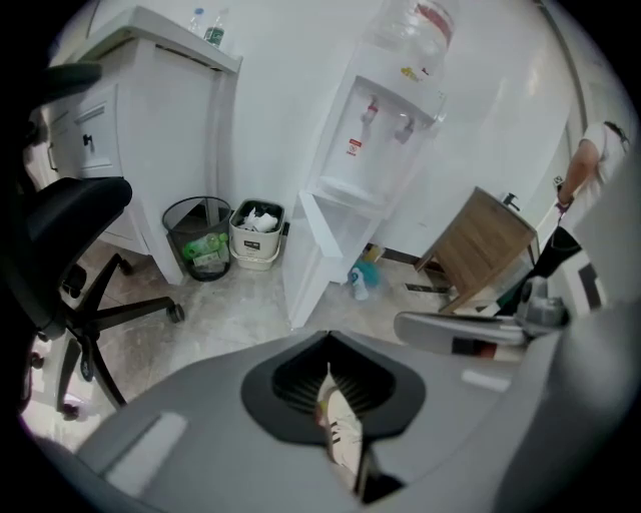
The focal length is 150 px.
How far is the spot at (323, 278) from where the picture was taken? No need to be exact.

~30 centimetres

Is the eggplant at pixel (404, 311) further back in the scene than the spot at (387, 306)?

The camera can't see the eggplant from here.

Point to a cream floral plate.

I'd need a view that shows the cream floral plate, and this one doesn't.

